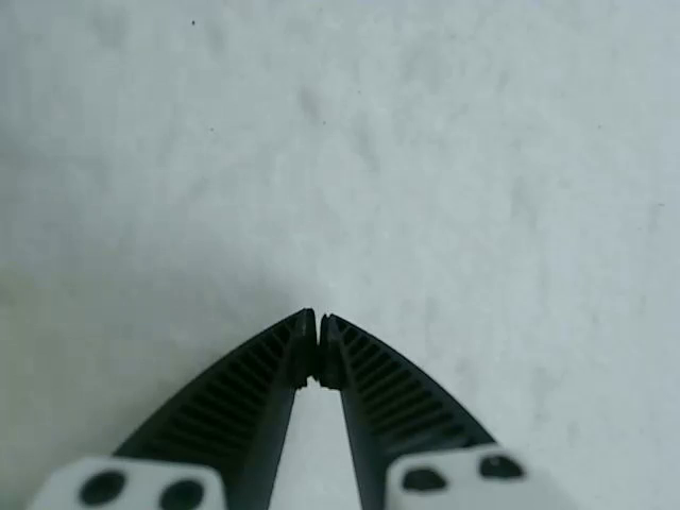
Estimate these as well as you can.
**Question:** Is the point at [395, 242] more in the foreground than the point at [145, 271]?
**Answer:** no

**Question:** What distance is the point at [282, 270] from the camera at? Reply in plain English.
**Answer:** I'd say 14.2 centimeters.

**Question:** What's the camera's distance to the point at [15, 146]? Reply in plain English.
**Answer:** It's about 12.4 centimeters away.

**Question:** Find the distance between the point at [438, 400] and the camera. Reply in plain English.
**Answer:** The point at [438, 400] sits about 9.6 centimeters away.

**Question:** What depth does the camera see the point at [192, 339] at? Reply in plain English.
**Answer:** Depth: 13.4 centimeters.

**Question:** In this photo, does the point at [202, 304] lie less than 27 centimeters from the point the shot was taken from?
**Answer:** yes

